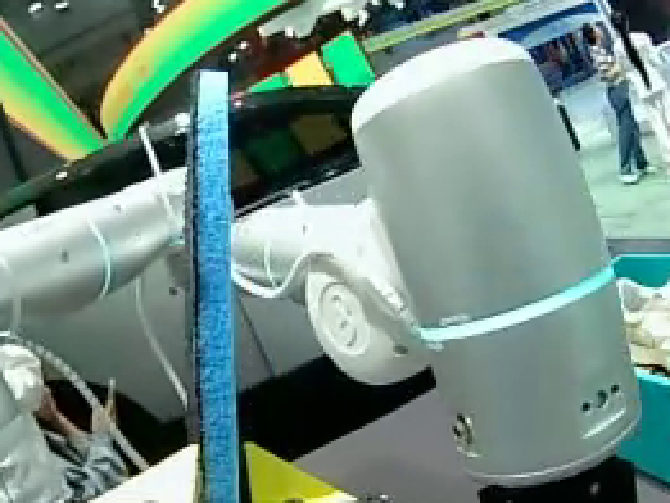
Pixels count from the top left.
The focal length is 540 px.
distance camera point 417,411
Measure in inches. About 39.9 inches
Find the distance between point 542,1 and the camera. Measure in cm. About 723.3 centimetres
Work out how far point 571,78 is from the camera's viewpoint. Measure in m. About 7.247 metres
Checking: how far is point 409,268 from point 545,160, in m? About 0.075 metres
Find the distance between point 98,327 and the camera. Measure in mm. About 2513 millimetres
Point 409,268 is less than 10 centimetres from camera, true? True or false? False
